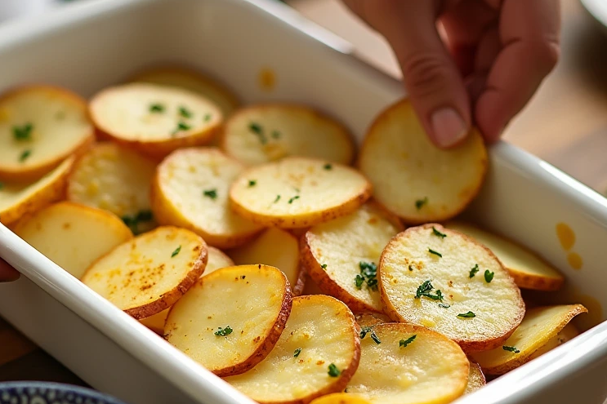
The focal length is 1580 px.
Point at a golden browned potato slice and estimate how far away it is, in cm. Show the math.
Position in the image: (449, 286)
Endpoints: (384, 250), (518, 324)
Apparent size = √((518 − 384)² + (324 − 250)²) = 153 px
Actual size ≈ 6.2 cm
Distance from the camera = focal length × actual size / apparent size = 1580 × 6.2 / 153 = 64.0 cm
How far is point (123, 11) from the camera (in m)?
0.811
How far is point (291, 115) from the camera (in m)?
0.775
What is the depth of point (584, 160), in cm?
80.6
